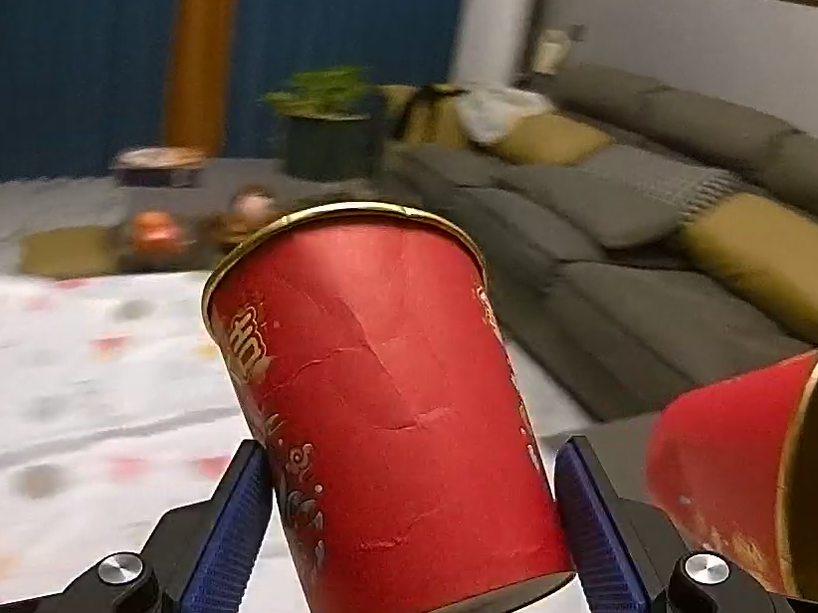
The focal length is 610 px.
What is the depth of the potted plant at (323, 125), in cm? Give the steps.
Actual span ≈ 18.5 cm
Opposite edges: (285, 131), (369, 120)
Span in the image = √((369 - 285)² + (131 - 120)²) = 85 px
Distance = focal length × actual span / span in the image = 610 × 18.5 / 85 = 132.8 cm
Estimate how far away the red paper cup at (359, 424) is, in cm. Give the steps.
Actual span ≈ 4.8 cm
Opposite edges: (268, 453), (513, 378)
Span in the image = √((513 - 268)² + (453 - 378)²) = 256 px
Distance = focal length × actual span / span in the image = 610 × 4.8 / 256 = 11.4 cm
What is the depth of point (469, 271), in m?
0.13
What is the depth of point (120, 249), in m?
1.06
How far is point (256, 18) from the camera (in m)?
2.78
